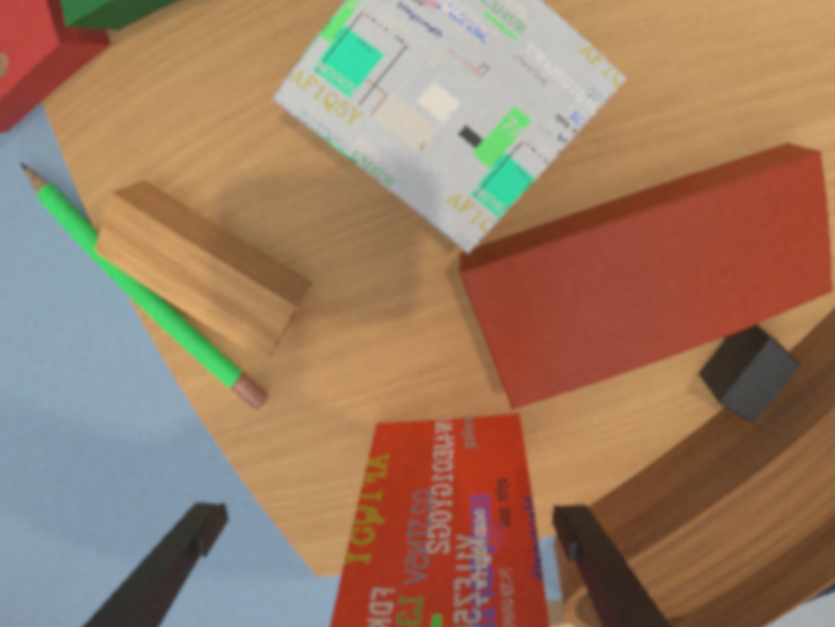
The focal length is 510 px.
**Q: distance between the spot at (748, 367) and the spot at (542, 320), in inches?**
3.0 inches

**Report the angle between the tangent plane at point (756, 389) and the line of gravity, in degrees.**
90 deg

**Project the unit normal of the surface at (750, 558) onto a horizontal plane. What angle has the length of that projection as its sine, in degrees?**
0 deg

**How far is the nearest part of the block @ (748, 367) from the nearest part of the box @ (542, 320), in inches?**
0.3 inches

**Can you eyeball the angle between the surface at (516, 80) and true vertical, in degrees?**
90 deg

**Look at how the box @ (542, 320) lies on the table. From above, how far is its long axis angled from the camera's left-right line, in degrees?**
22 deg

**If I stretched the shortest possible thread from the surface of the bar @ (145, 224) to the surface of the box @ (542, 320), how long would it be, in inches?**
1.9 inches

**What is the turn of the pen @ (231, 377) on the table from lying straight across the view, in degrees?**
45 deg

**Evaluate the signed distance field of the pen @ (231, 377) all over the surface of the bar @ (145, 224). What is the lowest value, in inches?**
0.3 inches

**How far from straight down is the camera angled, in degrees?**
25 deg

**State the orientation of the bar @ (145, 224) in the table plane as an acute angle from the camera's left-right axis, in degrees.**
32 deg

